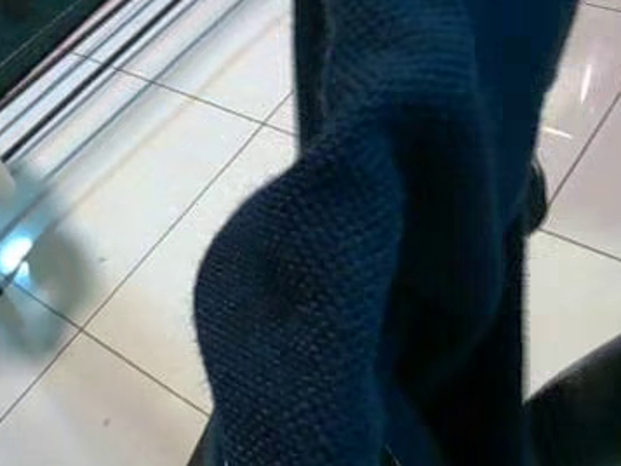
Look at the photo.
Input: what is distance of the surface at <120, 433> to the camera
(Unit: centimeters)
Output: The depth is 102.5 centimetres.
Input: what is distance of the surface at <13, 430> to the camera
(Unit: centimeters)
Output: The depth is 104.9 centimetres.
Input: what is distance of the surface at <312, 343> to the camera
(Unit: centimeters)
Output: The depth is 6.4 centimetres.
